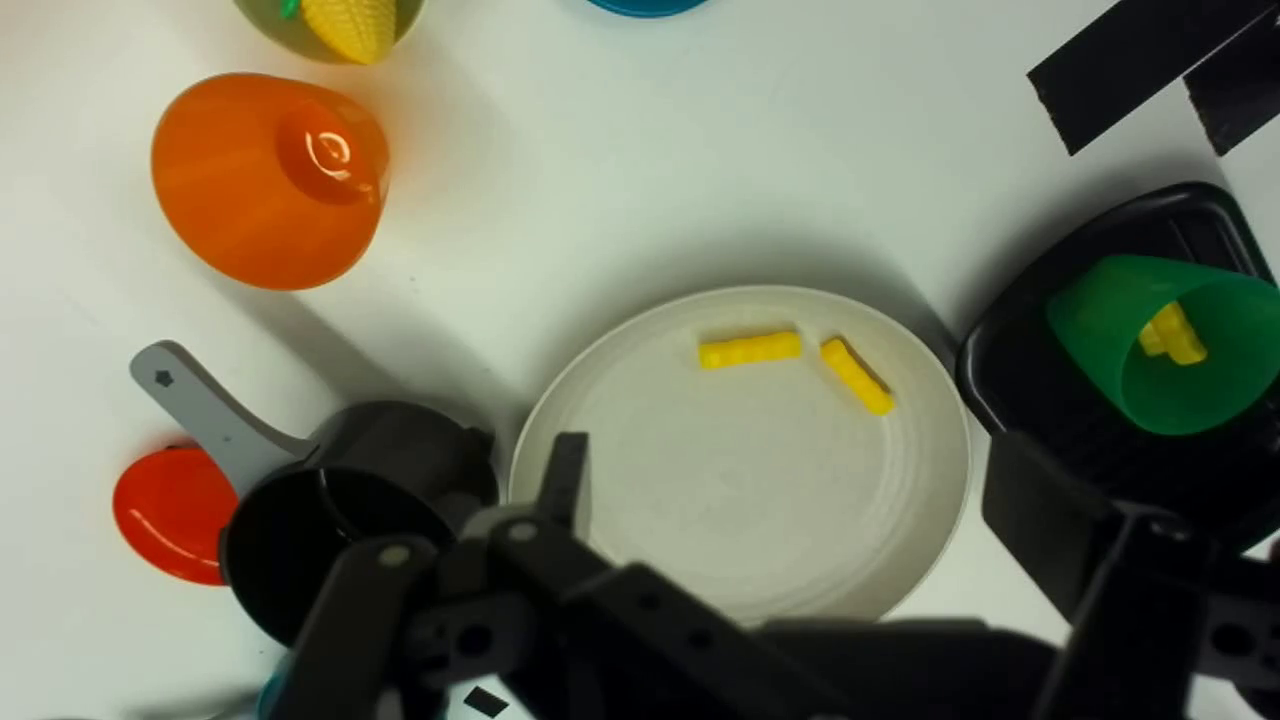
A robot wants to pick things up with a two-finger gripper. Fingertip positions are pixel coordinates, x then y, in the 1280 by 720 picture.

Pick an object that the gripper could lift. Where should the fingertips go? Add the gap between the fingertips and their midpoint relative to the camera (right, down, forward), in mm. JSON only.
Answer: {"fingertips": [[219, 69], [356, 270]], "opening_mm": 90, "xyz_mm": [-143, -76, 300]}

